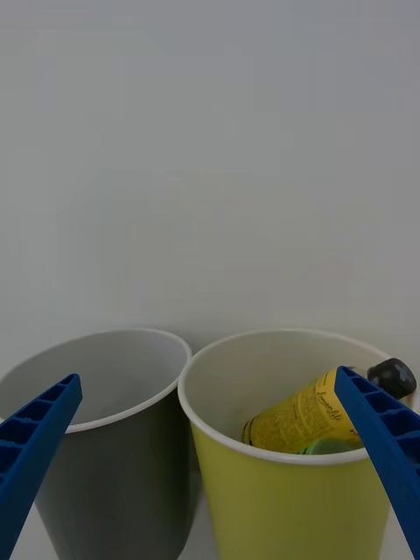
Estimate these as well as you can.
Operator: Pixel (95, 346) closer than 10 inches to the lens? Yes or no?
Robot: No.
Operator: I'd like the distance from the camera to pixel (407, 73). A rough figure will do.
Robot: About 13 inches from the camera.
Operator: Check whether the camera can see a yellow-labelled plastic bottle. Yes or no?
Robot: Yes.
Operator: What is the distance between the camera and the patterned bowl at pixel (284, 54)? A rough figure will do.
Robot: I can't find the patterned bowl in this picture.
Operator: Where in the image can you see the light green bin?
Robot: (290, 491)
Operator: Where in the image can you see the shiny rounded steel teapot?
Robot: I can't spot any shiny rounded steel teapot.
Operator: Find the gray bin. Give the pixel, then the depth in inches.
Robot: (105, 473), 12 inches
